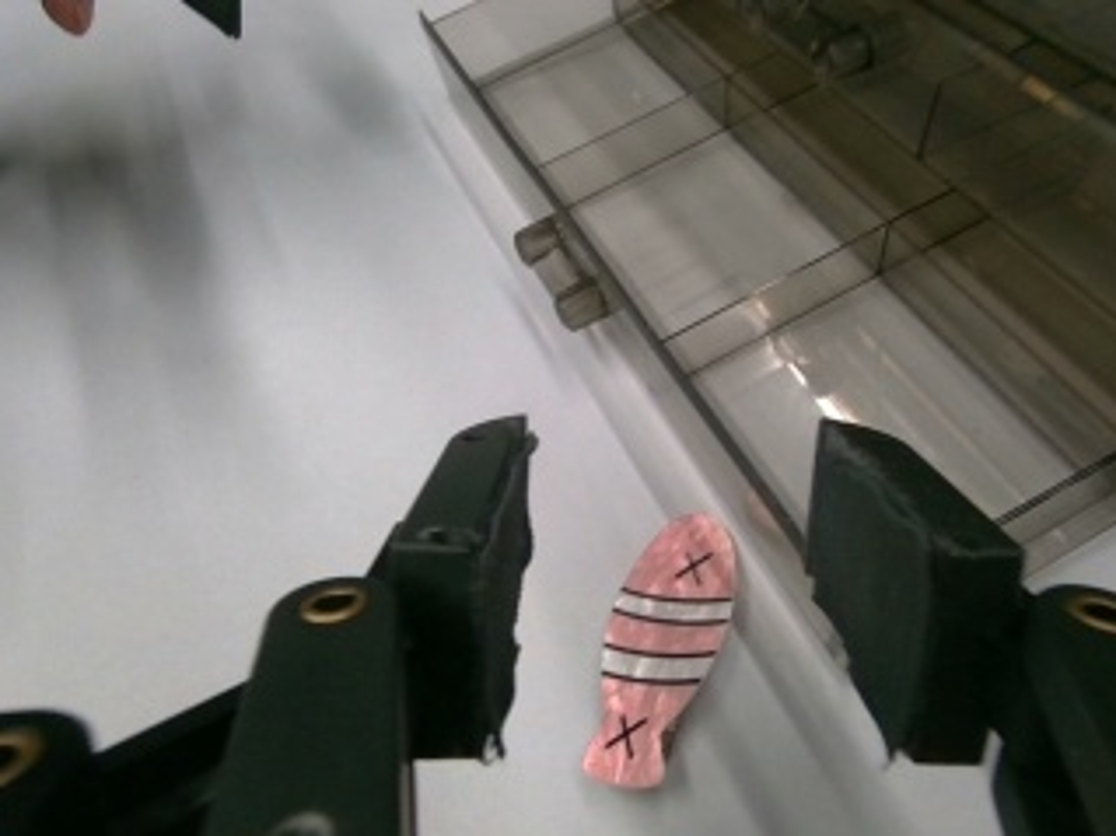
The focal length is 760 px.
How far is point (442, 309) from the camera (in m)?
0.21
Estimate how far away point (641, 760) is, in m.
0.14
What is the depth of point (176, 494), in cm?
19.1
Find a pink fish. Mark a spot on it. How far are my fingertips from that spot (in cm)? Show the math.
Where the fingertips would meet: pixel (653, 464), depth ≈ 11.2 cm
Pink fish: pixel (673, 603), depth ≈ 15.3 cm
Ahead = object depth - fingertip depth = 15.3 - 11.2 = 4.1 cm
Right of the fingertips ≈ 0.7 cm
Down from the fingertips ≈ 3.0 cm
Total distance = sqrt(ahead^2 + right^2 + down^2) = sqrt(4.1^2 + 0.7^2 + 3.0^2) = 5.1 cm
